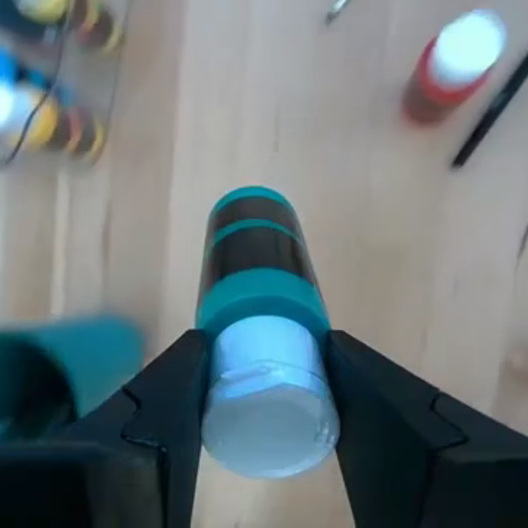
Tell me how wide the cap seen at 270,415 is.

Around 2.3 cm

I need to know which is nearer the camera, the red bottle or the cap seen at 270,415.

The cap

